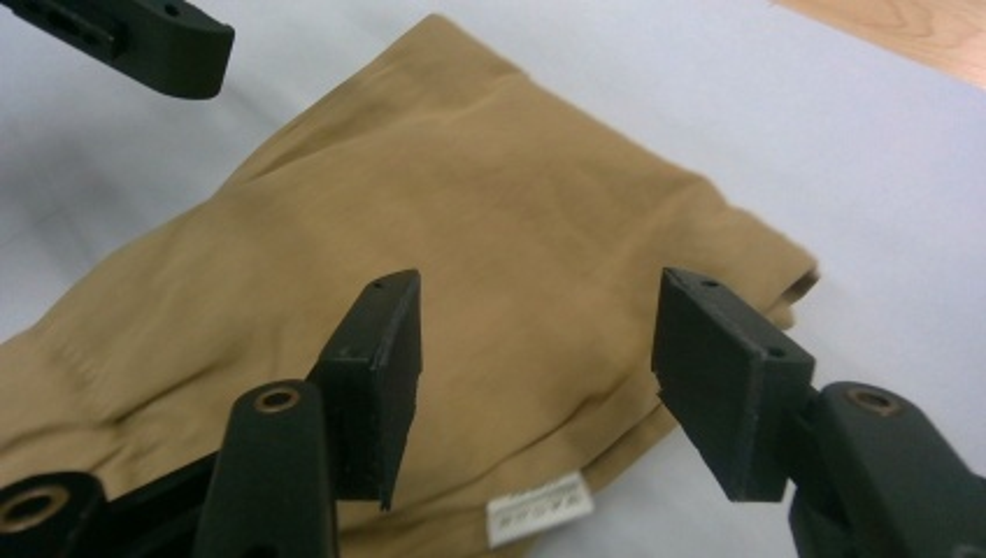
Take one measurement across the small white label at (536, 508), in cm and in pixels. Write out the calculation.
Real span ≈ 2.7 cm
Edge pixels: (487, 525), (589, 491)
Span in the image = √((589 − 487)² + (525 − 491)²) = 108 px
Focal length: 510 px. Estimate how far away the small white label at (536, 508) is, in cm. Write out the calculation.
Distance from the camera = focal length × real span ÷ span in the image = 510 × 2.7 ÷ 108 = 12.8 cm
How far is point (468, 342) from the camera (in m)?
0.16
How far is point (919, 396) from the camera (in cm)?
14.8
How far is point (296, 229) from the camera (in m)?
0.18
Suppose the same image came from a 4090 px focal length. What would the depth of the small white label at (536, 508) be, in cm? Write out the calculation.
Distance from the camera = focal length × real span ÷ span in the image = 4090 × 2.7 ÷ 108 = 102.2 cm
